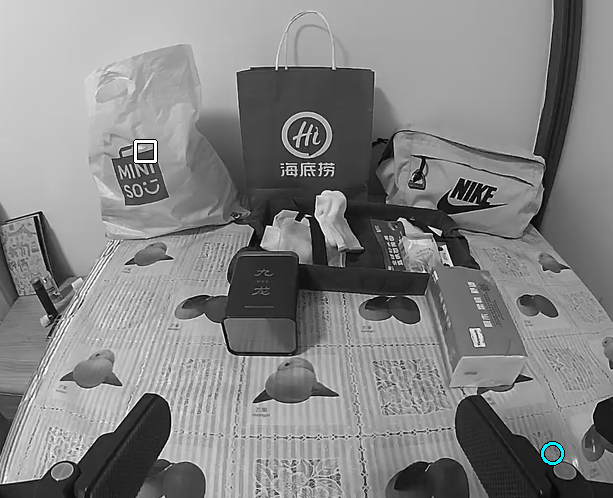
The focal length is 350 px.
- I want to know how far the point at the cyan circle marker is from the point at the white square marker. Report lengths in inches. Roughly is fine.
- 26 inches
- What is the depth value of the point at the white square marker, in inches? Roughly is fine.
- 19 inches
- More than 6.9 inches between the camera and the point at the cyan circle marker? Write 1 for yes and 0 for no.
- 1
